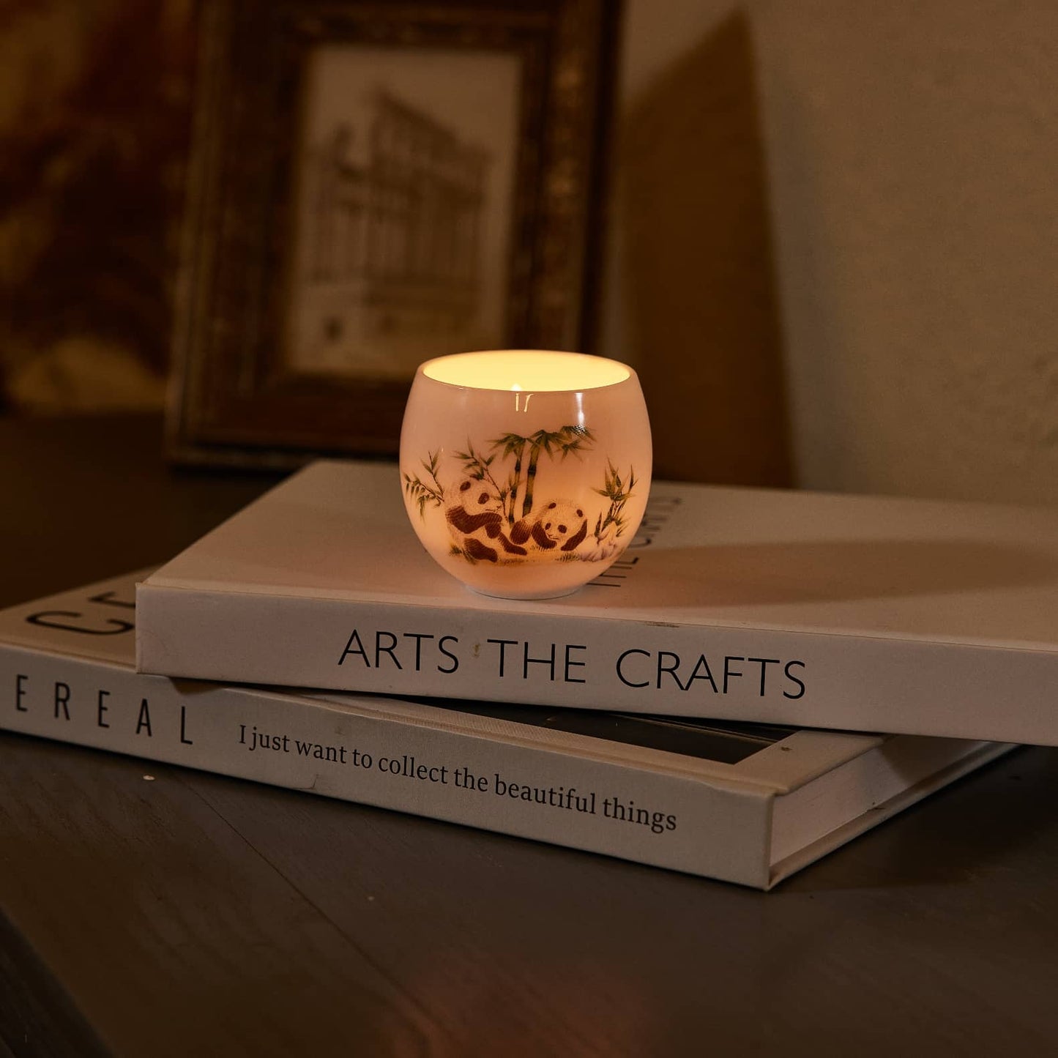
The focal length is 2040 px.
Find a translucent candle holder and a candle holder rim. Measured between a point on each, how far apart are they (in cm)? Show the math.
Translucent candle holder: at (525, 468), depth: about 60.1 cm
Candle holder rim: at (528, 389), depth: about 65.0 cm
Difference in the image plane: about 2.6 cm
Depth difference = 65.0 - 60.1 = 4.9 cm
Total distance = sqrt(difference in the image plane^2 + depth difference^2) = sqrt(2.6^2 + 4.9^2) = 5.5 cm
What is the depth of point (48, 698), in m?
0.654
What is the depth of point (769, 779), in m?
0.565
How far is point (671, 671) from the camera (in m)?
0.602
